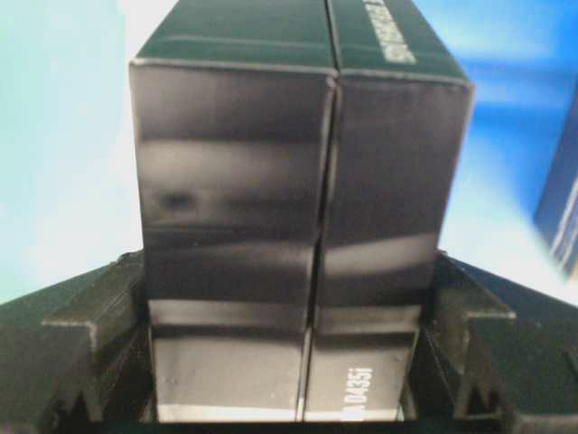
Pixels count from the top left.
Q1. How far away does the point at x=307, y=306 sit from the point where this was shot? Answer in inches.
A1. 4.5 inches.

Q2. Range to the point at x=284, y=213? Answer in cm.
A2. 10.0 centimetres.

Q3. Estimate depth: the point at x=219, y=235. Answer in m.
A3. 0.103 metres.

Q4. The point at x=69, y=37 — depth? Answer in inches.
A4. 17.7 inches.

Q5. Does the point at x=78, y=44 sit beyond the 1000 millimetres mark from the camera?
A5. No.

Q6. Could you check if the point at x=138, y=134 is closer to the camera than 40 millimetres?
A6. No.

